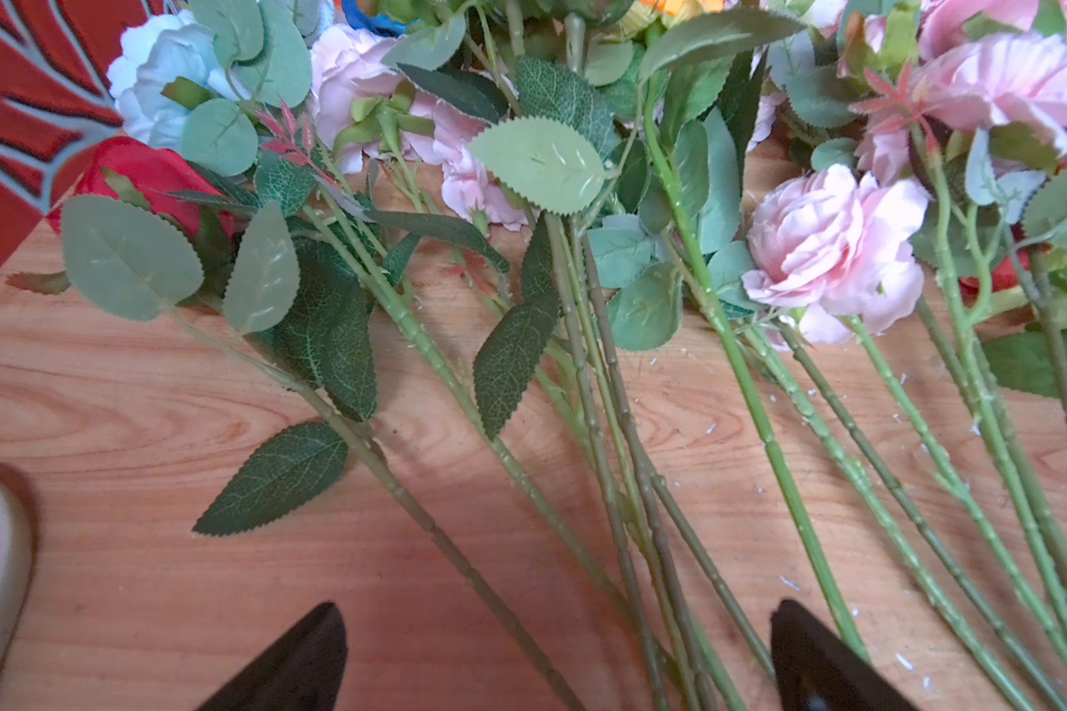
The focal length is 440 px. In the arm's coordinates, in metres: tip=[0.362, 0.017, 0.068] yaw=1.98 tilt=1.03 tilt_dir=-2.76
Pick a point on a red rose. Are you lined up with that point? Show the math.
Red rose: pixel (158, 171)
Going straight down, the gripper lands at: (546, 638)
Offset right in the picture ≈ -0.162 m
Offset up in the picture ≈ 0.154 m
Picture right, in the arm's axes = (cos(yaw), sin(yaw)) = (cos(1.98), sin(1.98)) = (-0.398, 0.917)
Picture up, in the arm's axes = (-sin(yaw), cos(yaw)) = (-0.917, -0.398)
Move = offset right × picture right + offset up × picture up = -0.162 × (-0.398, 0.917) + 0.154 × (-0.917, -0.398) = (-0.077, -0.210) m
New position = tip + move = (0.362, 0.017) + (-0.077, -0.210) = (0.285, -0.193) m
Length of the move = √((-0.077)² + (-0.210)²) = 0.224 m
Lined up (within 0.02 m)? 0.224 ≥ 0.02, so no
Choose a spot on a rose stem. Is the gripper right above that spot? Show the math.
Rose stem: pixel (707, 298)
Going straight down, the gripper lands at: (546, 638)
Offset right in the picture ≈ 0.058 m
Offset up in the picture ≈ 0.102 m
Picture right, in the arm's axes = (cos(yaw), sin(yaw)) = (cos(1.98), sin(1.98)) = (-0.398, 0.917)
Picture up, in the arm's axes = (-sin(yaw), cos(yaw)) = (-0.917, -0.398)
Move = offset right × picture right + offset up × picture up = 0.058 × (-0.398, 0.917) + 0.102 × (-0.917, -0.398) = (-0.117, 0.013) m
New position = tip + move = (0.362, 0.017) + (-0.117, 0.013) = (0.245, 0.030) m
Length of the move = √((-0.117)² + 0.013²) = 0.118 m
Lined up (within 0.02 m)? 0.118 ≥ 0.02, so no
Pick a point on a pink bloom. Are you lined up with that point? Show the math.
Pink bloom: pixel (832, 231)
Going straight down, the gripper lands at: (546, 638)
Offset right in the picture ≈ 0.105 m
Offset up in the picture ≈ 0.122 m
Picture right, in the arm's axes = (cos(yaw), sin(yaw)) = (cos(1.98), sin(1.98)) = (-0.398, 0.917)
Picture up, in the arm's axes = (-sin(yaw), cos(yaw)) = (-0.917, -0.398)
Move = offset right × picture right + offset up × picture up = 0.105 × (-0.398, 0.917) + 0.122 × (-0.917, -0.398) = (-0.154, 0.048) m
New position = tip + move = (0.362, 0.017) + (-0.154, 0.048) = (0.208, 0.065) m
Length of the move = √((-0.154)² + 0.048²) = 0.161 m
Lined up (within 0.02 m)? 0.161 ≥ 0.02, so no
